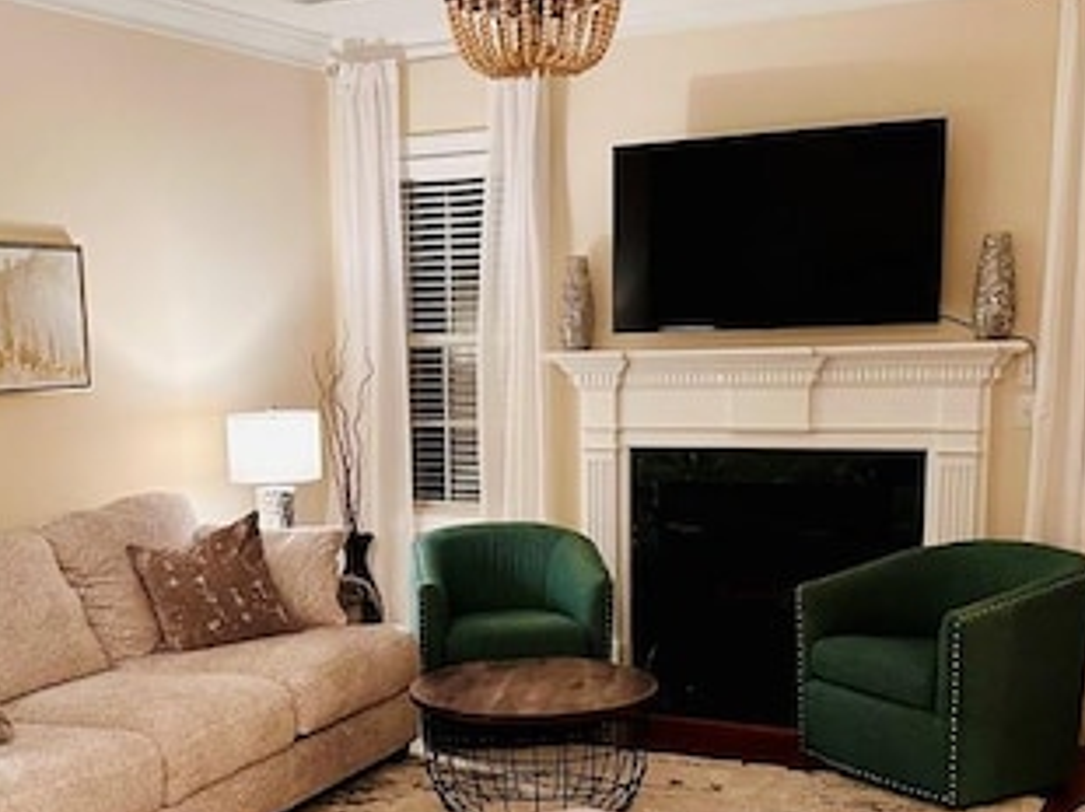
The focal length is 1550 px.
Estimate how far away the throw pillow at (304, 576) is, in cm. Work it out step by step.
Edge pixels: (304, 526), (304, 628)
True span ≈ 34.5 cm
Span in pixels = 628 - 526 = 102 px
Distance = focal length * true span / span in pixels = 1550 * 34.5 / 102 = 524.3 cm
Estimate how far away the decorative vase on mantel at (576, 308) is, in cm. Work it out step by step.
Edge pixels: (577, 254), (577, 351)
True span ≈ 37.7 cm
Span in pixels = 351 - 254 = 97 px
Distance = focal length * true span / span in pixels = 1550 * 37.7 / 97 = 602.4 cm
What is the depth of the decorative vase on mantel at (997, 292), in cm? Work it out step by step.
Edge pixels: (996, 231), (996, 340)
True span ≈ 36.8 cm
Span in pixels = 340 - 231 = 109 px
Distance = focal length * true span / span in pixels = 1550 * 36.8 / 109 = 523.3 cm
